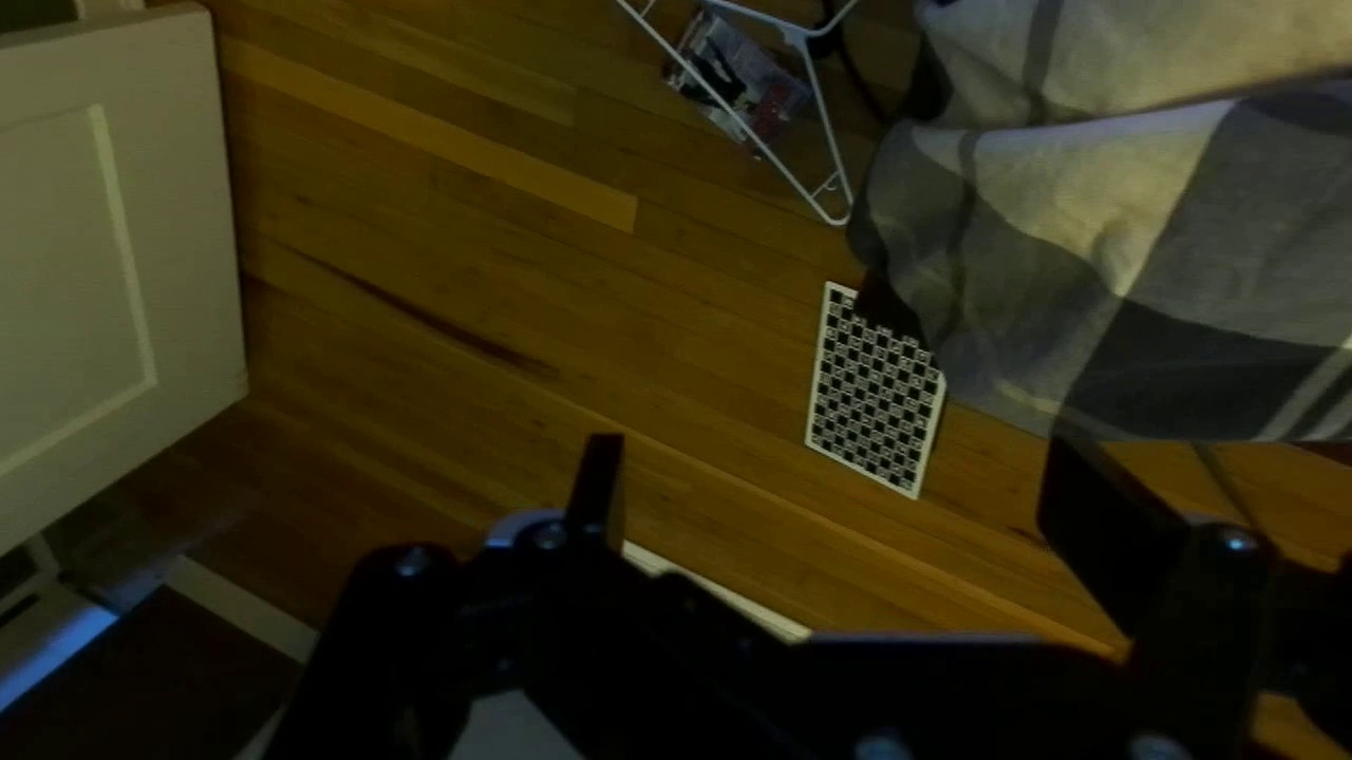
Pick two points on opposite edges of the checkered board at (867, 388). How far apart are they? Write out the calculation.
True size ~ 19.4 cm
Opposite edges: (813, 376), (940, 406)
Apparent size = sqrt((940 - 813)**2 + (406 - 376)**2) = 130 px
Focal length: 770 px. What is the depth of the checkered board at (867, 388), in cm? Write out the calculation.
Depth = focal length * true size / apparent size = 770 * 19.4 / 130 = 114.9 cm
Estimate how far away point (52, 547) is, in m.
3.25
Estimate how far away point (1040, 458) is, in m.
1.11
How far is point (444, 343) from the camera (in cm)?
150.7
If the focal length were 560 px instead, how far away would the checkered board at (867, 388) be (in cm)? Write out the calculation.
Depth = focal length * true size / apparent size = 560 * 19.4 / 130 = 83.6 cm
